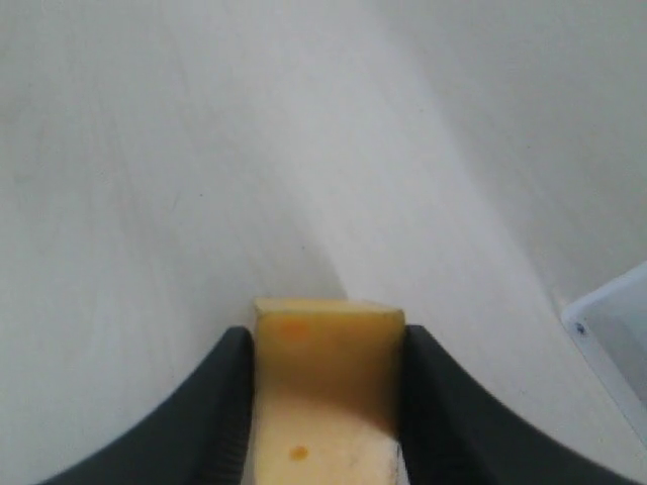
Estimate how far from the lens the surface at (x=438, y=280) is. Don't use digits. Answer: seventeen centimetres
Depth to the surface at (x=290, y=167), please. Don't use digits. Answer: eighteen centimetres
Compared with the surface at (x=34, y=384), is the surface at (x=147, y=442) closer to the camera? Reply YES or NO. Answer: YES
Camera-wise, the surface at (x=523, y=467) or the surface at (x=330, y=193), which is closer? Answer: the surface at (x=523, y=467)
